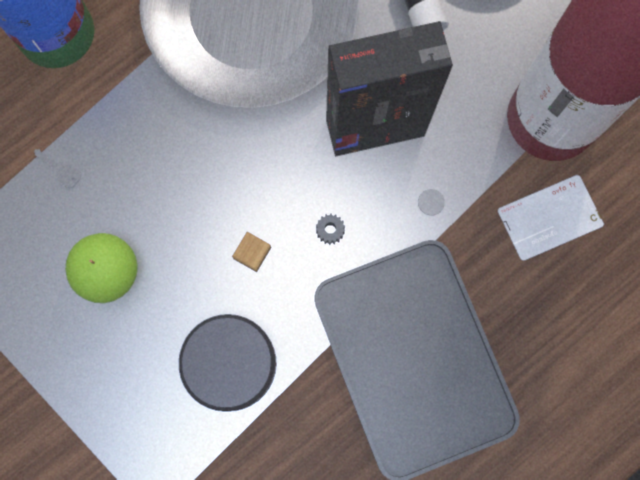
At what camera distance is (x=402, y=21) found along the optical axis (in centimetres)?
85.8

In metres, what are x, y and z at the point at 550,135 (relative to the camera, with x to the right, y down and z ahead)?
(0.203, -0.092, 0.770)

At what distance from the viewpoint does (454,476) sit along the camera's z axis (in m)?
0.777

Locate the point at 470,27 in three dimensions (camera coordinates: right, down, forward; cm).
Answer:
(14.8, -20.9, 85.7)

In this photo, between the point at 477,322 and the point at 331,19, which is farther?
the point at 331,19

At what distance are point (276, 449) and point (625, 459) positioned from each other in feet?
1.023

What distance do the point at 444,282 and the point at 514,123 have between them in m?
0.163

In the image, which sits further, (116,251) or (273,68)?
(273,68)

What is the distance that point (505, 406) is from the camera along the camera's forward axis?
0.785m

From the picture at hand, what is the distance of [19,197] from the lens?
32.40 inches

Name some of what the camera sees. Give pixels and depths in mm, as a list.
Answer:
- card (550, 217): 821 mm
- can (227, 363): 760 mm

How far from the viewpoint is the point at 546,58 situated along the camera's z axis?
27.40 inches

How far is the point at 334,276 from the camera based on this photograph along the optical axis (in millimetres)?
799

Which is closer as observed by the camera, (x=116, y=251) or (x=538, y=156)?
(x=116, y=251)

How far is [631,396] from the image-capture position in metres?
0.790

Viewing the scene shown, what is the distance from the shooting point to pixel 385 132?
2.597ft

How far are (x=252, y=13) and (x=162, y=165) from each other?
0.572 ft

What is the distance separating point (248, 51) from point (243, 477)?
40.0 cm
